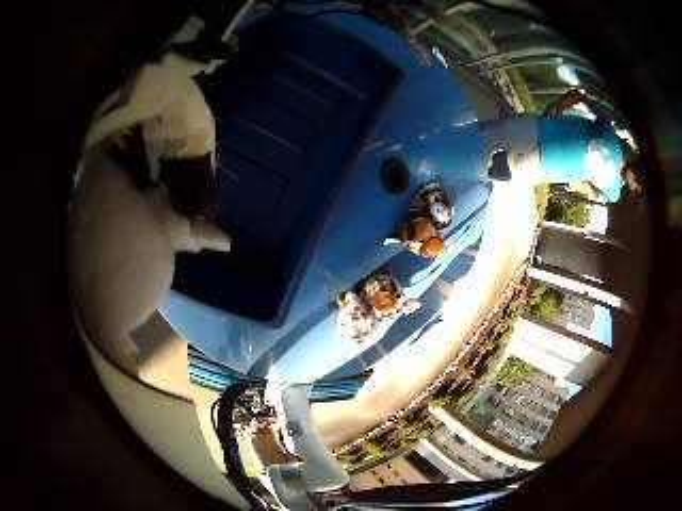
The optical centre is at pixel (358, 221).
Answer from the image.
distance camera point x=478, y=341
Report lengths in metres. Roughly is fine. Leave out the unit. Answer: 3.27
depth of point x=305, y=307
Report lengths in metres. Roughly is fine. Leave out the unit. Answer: 0.27
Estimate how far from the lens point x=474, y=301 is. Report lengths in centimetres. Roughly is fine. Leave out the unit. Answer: 244
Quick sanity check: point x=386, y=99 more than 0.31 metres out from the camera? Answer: no
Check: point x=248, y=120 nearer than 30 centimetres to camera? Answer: yes
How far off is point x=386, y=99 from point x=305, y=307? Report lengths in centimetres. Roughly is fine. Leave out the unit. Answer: 35
